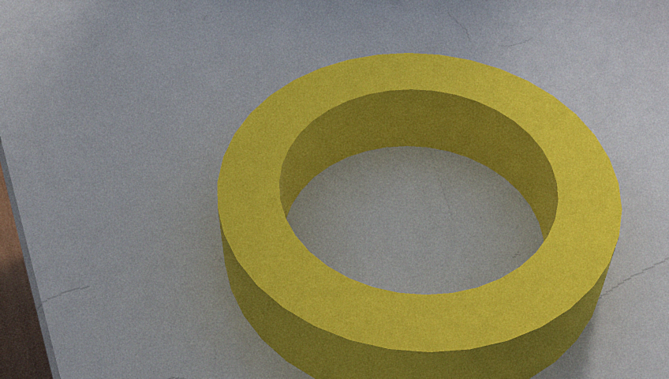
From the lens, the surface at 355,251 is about eleven inches away.
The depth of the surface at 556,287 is ten inches.
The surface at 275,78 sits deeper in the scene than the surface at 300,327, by four inches.
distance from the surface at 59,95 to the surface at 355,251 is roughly five inches
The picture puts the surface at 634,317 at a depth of eleven inches.
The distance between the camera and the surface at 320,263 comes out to ten inches.
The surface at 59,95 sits thirteen inches from the camera.
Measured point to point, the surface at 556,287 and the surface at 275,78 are five inches apart.
